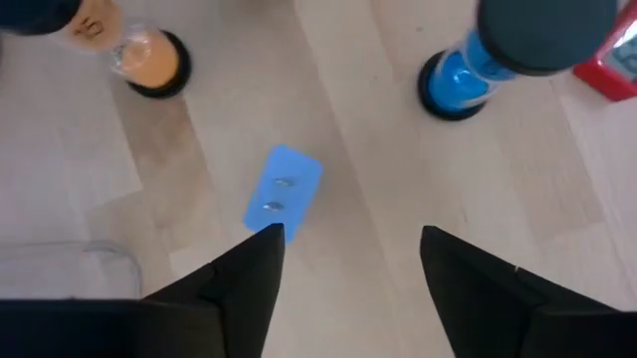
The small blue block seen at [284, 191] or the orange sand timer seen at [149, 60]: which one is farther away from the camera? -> The orange sand timer
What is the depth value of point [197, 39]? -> 22.1 centimetres
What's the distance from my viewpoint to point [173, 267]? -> 22.0 centimetres
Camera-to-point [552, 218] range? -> 20.7 centimetres
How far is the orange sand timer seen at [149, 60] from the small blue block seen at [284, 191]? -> 12.1 centimetres
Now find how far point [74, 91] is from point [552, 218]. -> 33.7 centimetres
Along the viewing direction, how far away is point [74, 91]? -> 22.5 centimetres
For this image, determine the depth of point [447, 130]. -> 21.1 centimetres
